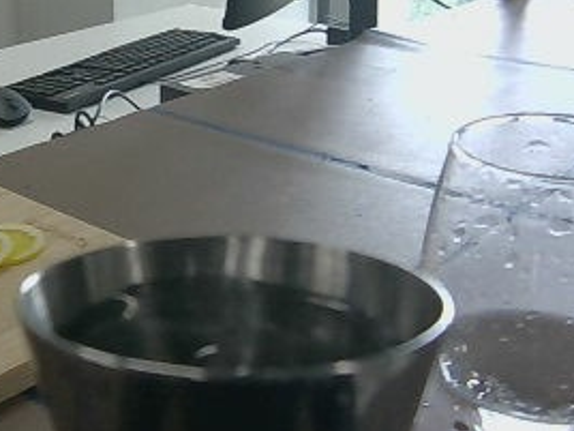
[request] Camera-to-spot at column 155, row 200 range?
[reply] 72.2 cm
[request] Depth reading at the spot at column 148, row 121?
[reply] 86.5 cm
[request] distance the spot at column 414, row 183 and the spot at column 444, row 67
[reply] 28.2 cm
[request] distance camera the spot at column 562, row 324
[reply] 30.5 cm
[request] What's the depth to the spot at column 455, row 78?
[reply] 97.5 cm
[request] Does the spot at column 97, row 215 appear closer to the camera than the spot at column 444, row 67 in this picture?
[reply] yes
